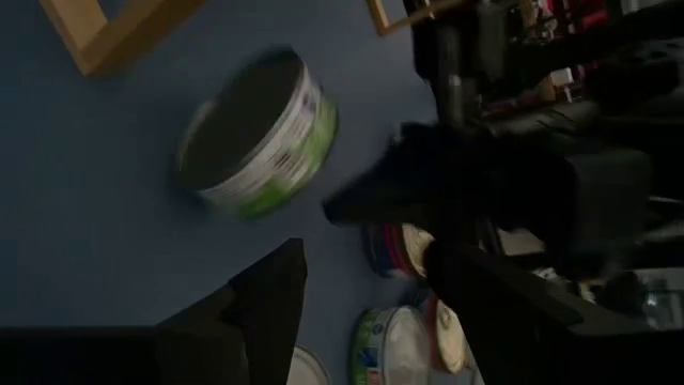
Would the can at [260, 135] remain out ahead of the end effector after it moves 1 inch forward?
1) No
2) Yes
2) Yes
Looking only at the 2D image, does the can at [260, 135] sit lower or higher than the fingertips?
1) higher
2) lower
1) higher
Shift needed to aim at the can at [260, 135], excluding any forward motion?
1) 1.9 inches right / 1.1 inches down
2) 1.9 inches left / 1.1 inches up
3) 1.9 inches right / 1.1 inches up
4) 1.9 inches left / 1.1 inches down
2) 1.9 inches left / 1.1 inches up
